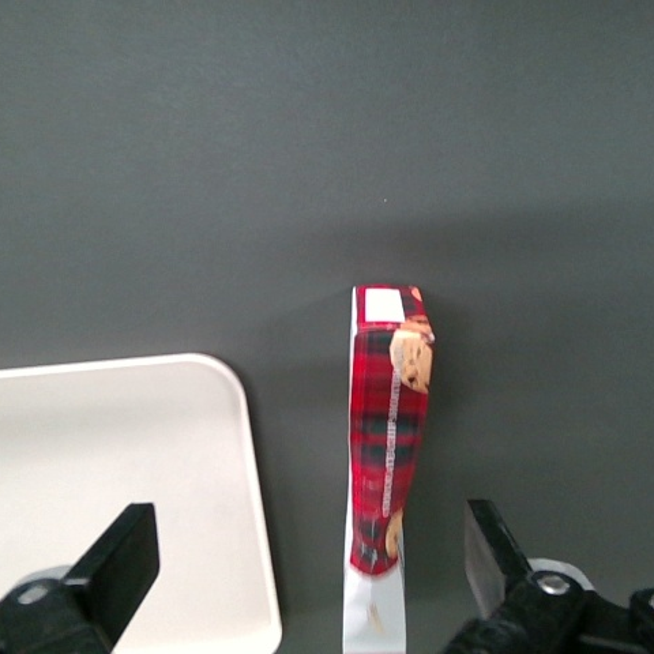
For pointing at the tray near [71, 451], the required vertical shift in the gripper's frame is down.
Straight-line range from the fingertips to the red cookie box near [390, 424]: 115 mm.
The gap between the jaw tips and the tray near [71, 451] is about 258 mm.
